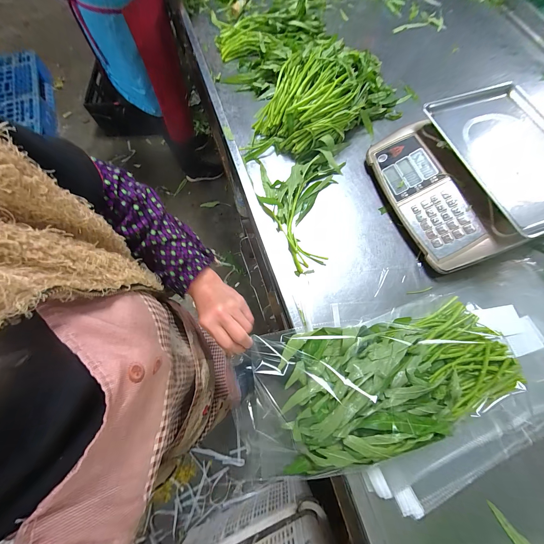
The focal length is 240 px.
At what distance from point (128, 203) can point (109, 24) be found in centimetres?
81.8

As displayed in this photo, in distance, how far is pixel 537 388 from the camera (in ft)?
1.408

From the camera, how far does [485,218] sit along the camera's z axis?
18.04 inches

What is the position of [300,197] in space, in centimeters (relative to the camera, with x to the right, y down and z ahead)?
(6.6, -17.4, 55.6)

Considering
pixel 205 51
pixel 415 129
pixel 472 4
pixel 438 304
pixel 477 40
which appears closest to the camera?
pixel 438 304

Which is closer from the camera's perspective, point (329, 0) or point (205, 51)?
point (205, 51)

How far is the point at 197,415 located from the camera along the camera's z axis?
0.473 metres

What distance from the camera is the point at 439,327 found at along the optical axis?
0.444 metres

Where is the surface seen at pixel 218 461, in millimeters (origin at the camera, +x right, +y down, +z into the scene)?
(-229, 816, 1016)

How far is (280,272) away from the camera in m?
0.675

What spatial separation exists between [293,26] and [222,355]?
1.029 metres

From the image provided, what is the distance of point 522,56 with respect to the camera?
0.753 metres

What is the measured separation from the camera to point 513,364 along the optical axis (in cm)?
39.6

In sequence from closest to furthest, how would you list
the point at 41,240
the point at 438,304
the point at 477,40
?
the point at 41,240 < the point at 438,304 < the point at 477,40

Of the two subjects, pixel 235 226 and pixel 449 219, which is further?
pixel 235 226

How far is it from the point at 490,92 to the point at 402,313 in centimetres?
54.1

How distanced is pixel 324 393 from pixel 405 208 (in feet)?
1.381

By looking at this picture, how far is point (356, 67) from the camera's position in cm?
58.7

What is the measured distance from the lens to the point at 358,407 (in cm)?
35.4

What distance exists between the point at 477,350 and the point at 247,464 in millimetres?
1020

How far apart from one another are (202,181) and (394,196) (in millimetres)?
1208

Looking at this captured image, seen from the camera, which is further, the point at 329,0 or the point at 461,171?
the point at 329,0

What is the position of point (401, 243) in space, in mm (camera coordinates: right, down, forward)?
(293, -65, 534)
